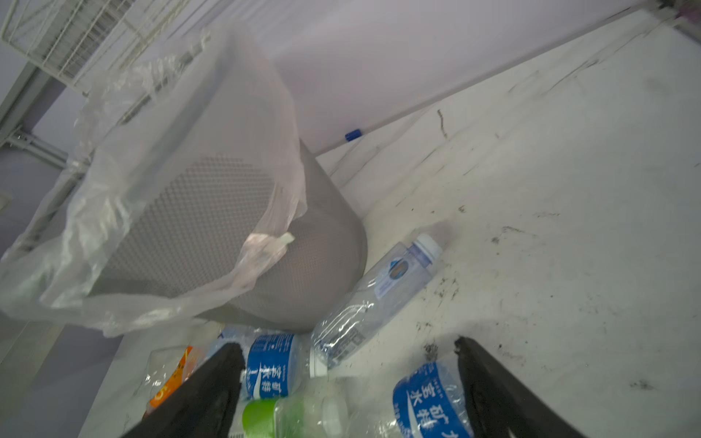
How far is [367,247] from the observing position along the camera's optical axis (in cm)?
37.5

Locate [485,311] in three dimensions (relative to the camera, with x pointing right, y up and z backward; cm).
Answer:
(14.7, -9.9, -25.9)

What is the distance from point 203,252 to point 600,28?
1.869 feet

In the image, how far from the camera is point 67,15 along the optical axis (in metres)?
0.379

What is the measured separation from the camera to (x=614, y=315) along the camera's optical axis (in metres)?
0.212

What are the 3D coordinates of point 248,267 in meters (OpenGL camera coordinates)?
(-0.079, -0.042, -0.199)

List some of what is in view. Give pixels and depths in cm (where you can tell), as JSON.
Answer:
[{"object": "blue-labelled bottle", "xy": [428, 402], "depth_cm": 19.5}, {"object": "clear bottle", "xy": [375, 289]}]

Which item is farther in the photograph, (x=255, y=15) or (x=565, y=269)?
(x=255, y=15)

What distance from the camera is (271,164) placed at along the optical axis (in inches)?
7.52

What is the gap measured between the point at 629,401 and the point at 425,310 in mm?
162

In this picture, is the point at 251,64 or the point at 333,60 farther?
the point at 333,60

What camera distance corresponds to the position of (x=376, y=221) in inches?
15.36

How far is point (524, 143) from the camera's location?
329 mm

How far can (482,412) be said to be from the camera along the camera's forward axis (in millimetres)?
79

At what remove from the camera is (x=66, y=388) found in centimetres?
55.3

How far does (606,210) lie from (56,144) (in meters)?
1.060

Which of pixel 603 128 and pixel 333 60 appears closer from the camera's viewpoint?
pixel 603 128

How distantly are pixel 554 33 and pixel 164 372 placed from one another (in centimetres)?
78.9
